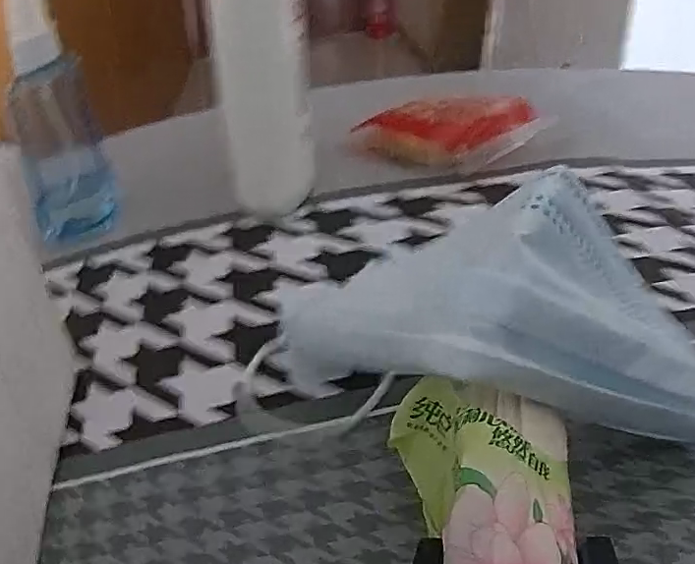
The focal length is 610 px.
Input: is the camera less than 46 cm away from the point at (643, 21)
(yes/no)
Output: No.
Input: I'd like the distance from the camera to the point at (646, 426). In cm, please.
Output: Around 12.7 cm.
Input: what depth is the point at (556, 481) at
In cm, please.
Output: Around 10.6 cm.
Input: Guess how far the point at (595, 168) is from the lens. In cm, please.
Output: Around 28.2 cm.
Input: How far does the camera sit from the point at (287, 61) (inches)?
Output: Around 9.2 in.
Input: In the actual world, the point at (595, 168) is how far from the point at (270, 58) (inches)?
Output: Around 6.5 in.
